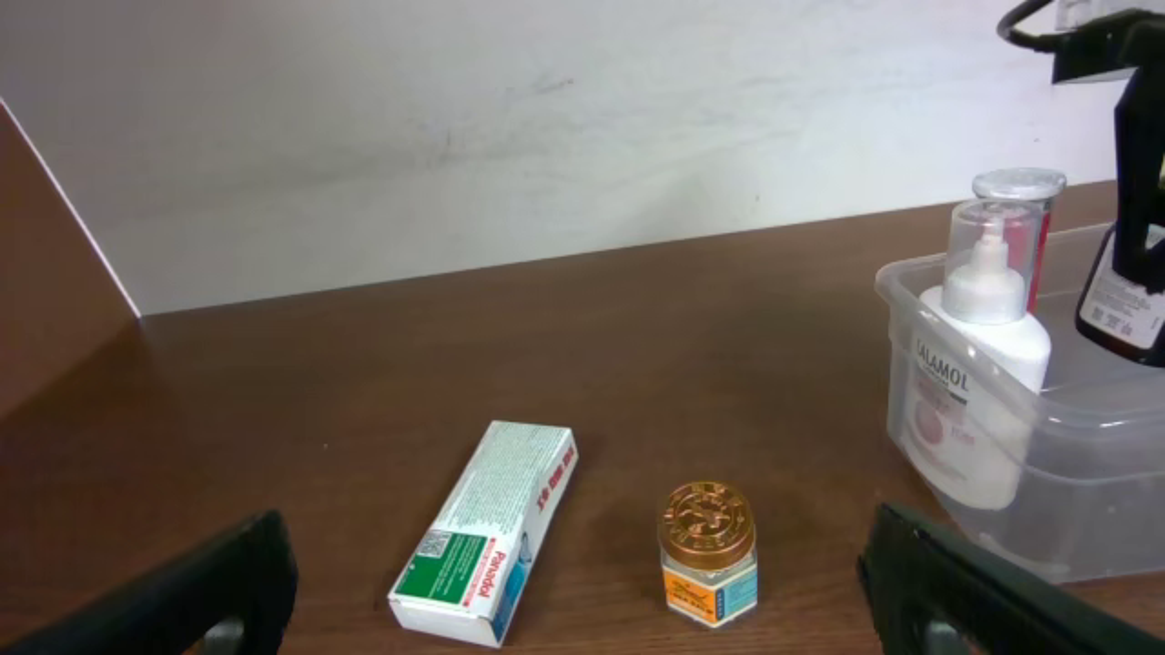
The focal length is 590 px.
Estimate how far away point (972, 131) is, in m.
0.560
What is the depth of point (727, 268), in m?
0.543
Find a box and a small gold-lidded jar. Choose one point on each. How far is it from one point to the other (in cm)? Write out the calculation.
Box: pixel (455, 594), depth ≈ 25.1 cm
Small gold-lidded jar: pixel (705, 519), depth ≈ 24.0 cm
Offset in the image plane ≈ 11.0 cm
Depth offset = 25.1 - 24.0 = 1.1 cm
Distance = sqrt(offset in the image plane^2 + depth offset^2) = sqrt(11.0^2 + 1.1^2) = 11.1 cm
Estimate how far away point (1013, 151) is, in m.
0.568
